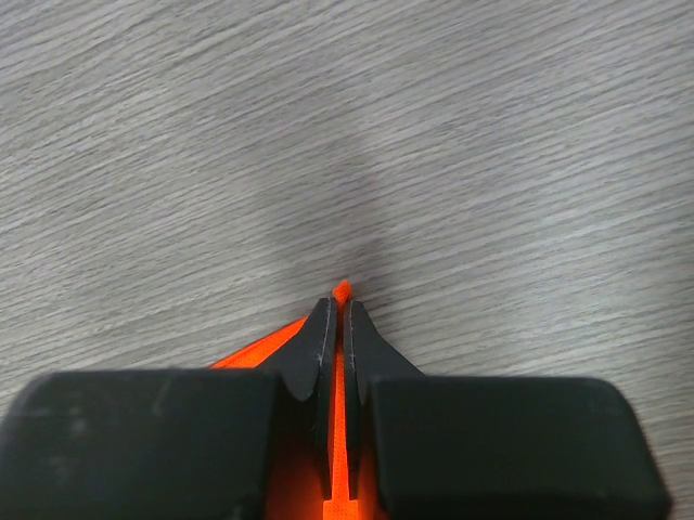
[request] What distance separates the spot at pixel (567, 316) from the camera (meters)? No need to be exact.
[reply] 0.14 m
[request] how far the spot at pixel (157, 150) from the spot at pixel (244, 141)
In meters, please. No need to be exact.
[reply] 0.03 m
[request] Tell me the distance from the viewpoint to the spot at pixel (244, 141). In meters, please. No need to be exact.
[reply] 0.15 m
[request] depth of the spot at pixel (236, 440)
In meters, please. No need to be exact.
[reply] 0.04 m
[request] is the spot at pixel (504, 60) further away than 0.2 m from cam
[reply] no
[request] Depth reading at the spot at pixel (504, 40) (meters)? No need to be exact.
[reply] 0.13 m
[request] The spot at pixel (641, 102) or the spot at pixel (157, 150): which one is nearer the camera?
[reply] the spot at pixel (641, 102)
